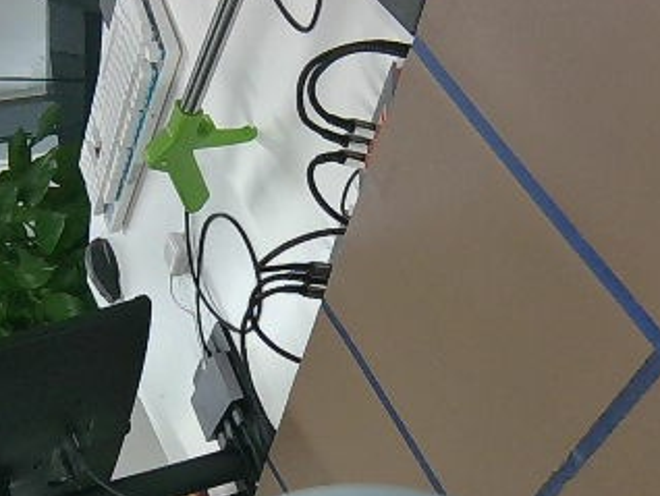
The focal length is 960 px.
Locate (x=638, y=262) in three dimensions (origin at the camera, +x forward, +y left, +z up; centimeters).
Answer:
(46.0, -14.5, -0.7)

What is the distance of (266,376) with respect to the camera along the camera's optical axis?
3.358 ft

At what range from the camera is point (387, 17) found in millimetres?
717

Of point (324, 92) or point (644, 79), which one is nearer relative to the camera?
point (644, 79)

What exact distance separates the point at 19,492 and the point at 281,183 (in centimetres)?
48.3

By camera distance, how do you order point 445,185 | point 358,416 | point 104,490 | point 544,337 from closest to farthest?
point 544,337 → point 445,185 → point 358,416 → point 104,490

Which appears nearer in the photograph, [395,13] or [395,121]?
[395,121]

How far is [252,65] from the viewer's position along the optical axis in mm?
926

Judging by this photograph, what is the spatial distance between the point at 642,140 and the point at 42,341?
607 mm

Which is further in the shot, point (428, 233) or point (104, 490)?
point (104, 490)

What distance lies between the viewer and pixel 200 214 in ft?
3.691

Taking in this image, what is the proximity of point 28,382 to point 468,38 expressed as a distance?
58.1 centimetres

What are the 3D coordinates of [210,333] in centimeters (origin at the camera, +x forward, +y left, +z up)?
(115.5, 14.5, -10.3)

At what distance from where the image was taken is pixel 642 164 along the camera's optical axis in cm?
44.8

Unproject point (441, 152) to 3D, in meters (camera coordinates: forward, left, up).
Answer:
(0.576, -0.065, 0.056)

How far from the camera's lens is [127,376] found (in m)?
0.997

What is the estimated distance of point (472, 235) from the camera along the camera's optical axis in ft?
1.863

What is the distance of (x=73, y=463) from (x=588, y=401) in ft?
2.366

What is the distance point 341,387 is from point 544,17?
360 millimetres

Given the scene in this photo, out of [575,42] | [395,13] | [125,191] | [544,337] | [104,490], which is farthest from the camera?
[125,191]

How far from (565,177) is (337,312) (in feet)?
0.912

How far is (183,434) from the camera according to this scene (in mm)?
1355

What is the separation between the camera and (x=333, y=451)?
2.593ft
